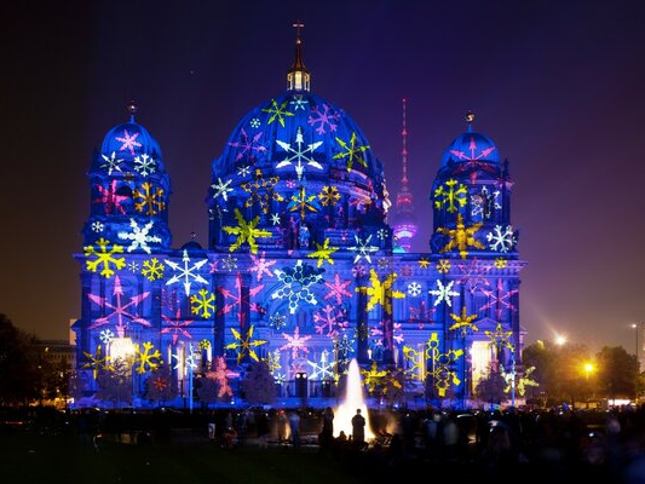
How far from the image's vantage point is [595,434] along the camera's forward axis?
119ft

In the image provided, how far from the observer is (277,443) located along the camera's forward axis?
5206 cm

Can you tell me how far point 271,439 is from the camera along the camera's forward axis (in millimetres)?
55216

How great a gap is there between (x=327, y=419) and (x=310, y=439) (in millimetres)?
9150

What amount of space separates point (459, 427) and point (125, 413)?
33812 millimetres

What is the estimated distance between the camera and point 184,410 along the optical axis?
260ft

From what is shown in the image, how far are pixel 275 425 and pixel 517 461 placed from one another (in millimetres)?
39972

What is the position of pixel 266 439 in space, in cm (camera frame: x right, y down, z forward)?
(-255, 908, 5537)

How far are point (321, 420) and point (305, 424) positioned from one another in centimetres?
267

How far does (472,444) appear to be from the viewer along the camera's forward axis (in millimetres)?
45821

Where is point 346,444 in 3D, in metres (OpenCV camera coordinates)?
(0.77, 6.42, 38.25)

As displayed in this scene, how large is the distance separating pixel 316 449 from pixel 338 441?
324 inches

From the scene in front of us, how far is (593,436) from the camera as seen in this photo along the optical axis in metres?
35.5

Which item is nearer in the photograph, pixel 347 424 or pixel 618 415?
pixel 618 415

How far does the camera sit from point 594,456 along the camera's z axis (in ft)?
83.8

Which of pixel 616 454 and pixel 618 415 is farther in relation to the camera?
pixel 618 415

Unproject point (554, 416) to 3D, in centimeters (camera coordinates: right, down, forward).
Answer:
(923, 694, 4795)

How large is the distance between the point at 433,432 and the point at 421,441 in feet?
20.8

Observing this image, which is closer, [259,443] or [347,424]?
[259,443]

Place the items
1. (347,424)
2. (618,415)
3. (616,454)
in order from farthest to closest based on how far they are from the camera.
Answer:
(347,424) > (618,415) > (616,454)

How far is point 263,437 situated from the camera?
2265 inches

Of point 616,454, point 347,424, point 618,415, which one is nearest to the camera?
point 616,454

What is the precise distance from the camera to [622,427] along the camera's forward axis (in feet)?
135
